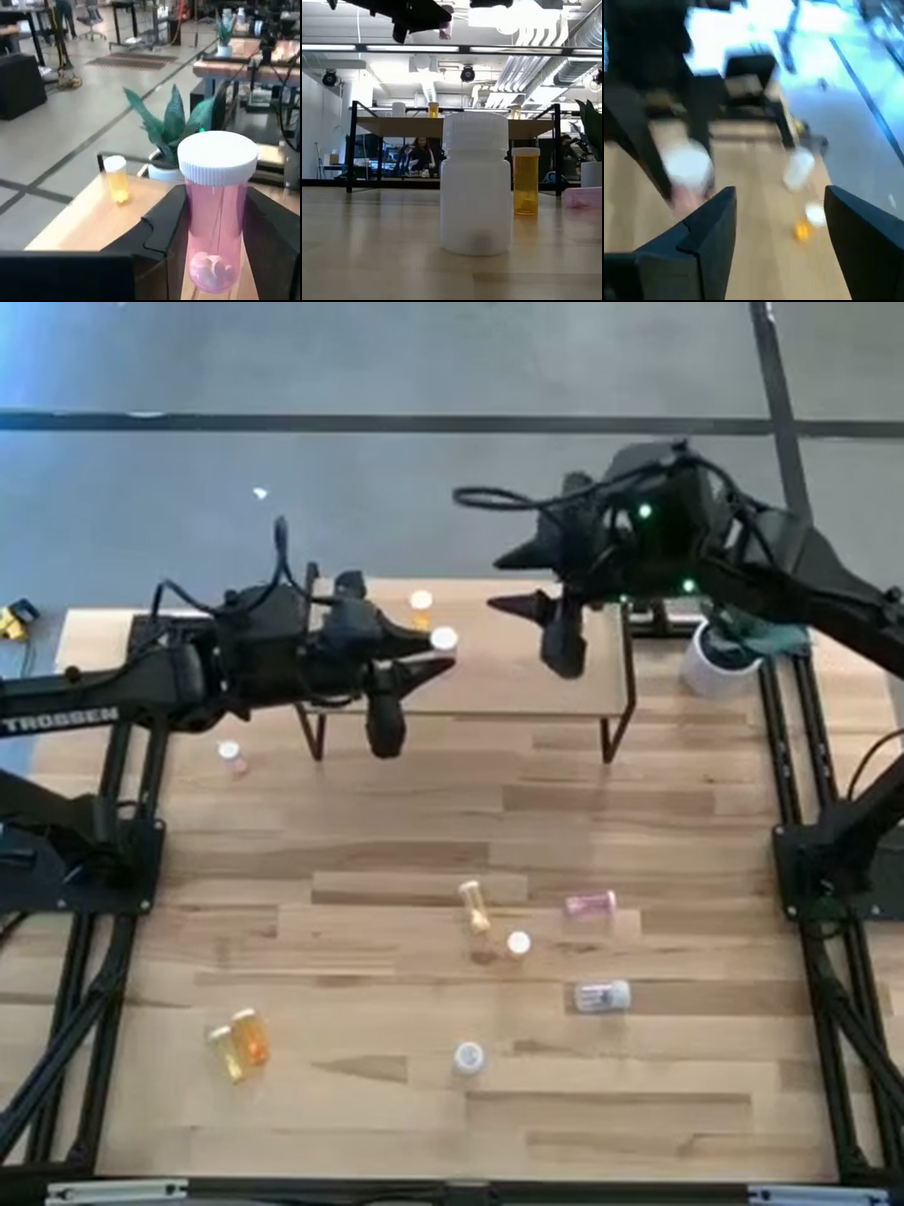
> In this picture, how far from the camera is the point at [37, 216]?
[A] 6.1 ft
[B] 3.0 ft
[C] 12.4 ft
A
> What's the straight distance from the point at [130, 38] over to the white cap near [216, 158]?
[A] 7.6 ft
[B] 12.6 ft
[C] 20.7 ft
C
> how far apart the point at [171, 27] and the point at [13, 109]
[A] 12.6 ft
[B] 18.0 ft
A
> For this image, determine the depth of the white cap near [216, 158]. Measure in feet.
0.3 ft
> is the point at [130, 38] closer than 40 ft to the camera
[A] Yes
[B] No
A
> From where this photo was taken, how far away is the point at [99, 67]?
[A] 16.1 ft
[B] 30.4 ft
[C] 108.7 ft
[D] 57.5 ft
A
